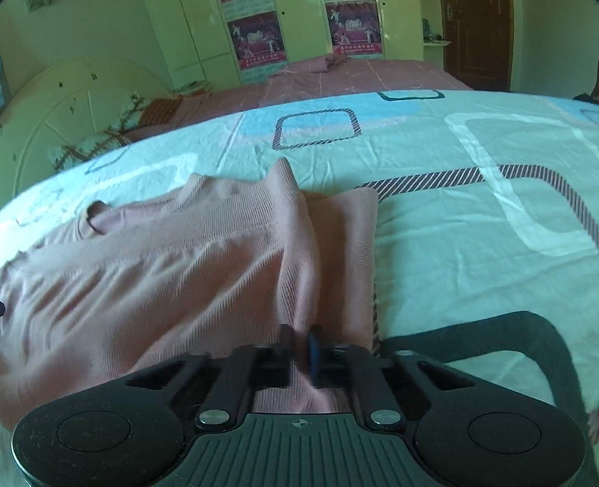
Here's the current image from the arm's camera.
Question: Please report the distance between the lens and point (499,215). Tell me briefly.
Answer: The camera is 7.6 inches from point (499,215).

Question: What's the distance to point (357,16) from the camera position? Tell me briefly.
Answer: Its depth is about 64.9 inches.

Question: Determine whether point (390,52) is located at a distance greater than 30 inches from the camera. Write 1 for yes and 0 for no.
Answer: 1

Question: How far away does point (82,161) sit from the point where this was shot? Tell me briefly.
Answer: Estimated at 38.7 inches.

Question: What's the camera depth reading for point (354,261)? Tell me briefly.
Answer: Around 7.0 inches.

Question: Would point (328,164) be more than 9 inches from the camera in this shot? Write 1 for yes and 0 for no.
Answer: 1

Question: Give me the range from the camera to point (127,81). Tell me briefly.
Answer: 57.5 inches.

